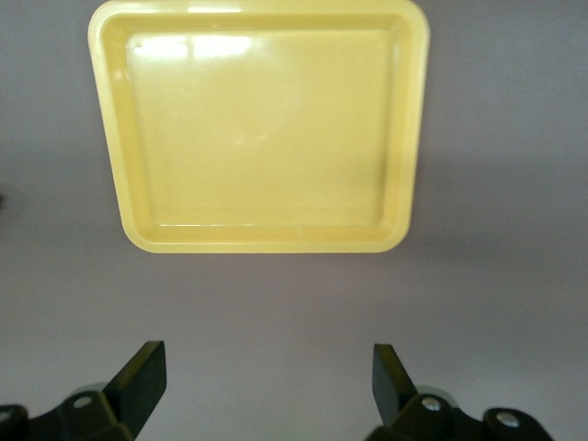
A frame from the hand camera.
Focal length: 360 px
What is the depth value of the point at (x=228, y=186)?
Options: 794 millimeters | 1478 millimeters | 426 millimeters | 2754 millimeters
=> 426 millimeters
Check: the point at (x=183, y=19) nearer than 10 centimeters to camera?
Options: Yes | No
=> No
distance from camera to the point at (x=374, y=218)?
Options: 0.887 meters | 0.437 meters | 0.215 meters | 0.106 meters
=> 0.437 meters
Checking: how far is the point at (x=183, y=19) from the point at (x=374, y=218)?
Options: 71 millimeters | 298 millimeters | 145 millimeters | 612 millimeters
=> 298 millimeters
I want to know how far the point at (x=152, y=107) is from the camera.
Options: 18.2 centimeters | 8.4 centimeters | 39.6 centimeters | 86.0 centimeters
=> 39.6 centimeters
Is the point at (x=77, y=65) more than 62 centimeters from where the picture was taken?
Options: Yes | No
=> No
